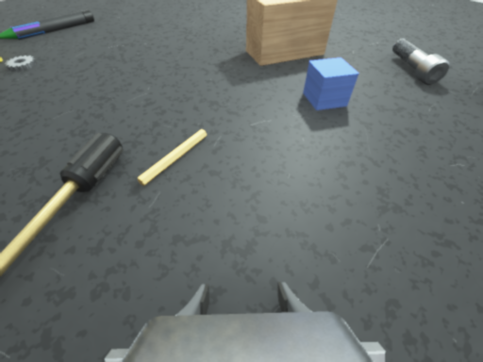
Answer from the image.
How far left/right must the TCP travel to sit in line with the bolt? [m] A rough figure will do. right: 0.22 meters
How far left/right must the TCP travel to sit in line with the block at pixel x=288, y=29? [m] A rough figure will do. right: 0.06 meters
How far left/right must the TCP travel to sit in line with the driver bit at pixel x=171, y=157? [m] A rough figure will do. left: 0.06 meters
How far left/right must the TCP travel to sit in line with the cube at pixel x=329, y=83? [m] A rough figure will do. right: 0.09 meters
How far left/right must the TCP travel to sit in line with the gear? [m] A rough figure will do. left: 0.29 meters
